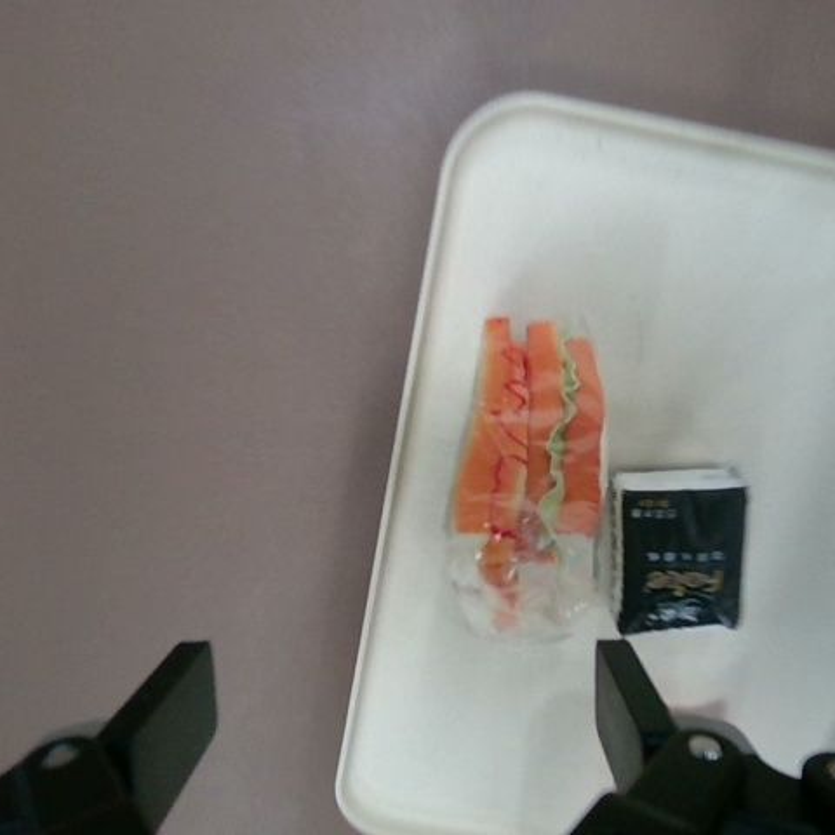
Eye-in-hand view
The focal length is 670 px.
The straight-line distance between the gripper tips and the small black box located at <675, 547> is 16.0 centimeters.
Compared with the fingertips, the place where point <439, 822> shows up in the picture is lower.
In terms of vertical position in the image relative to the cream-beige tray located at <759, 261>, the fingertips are further down.
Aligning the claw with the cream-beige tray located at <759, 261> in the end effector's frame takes 13.4 centimeters to the right and 10.1 centimeters up.
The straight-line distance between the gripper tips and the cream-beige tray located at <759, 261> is 21.3 centimeters.
